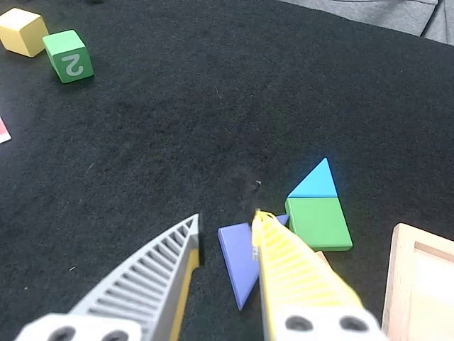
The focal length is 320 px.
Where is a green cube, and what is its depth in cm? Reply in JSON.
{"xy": [68, 56], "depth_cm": 25.6}
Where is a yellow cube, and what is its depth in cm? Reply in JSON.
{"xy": [23, 32], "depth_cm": 26.7}
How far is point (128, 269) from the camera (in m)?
0.098
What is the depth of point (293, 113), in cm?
26.5
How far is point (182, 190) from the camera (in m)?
0.215
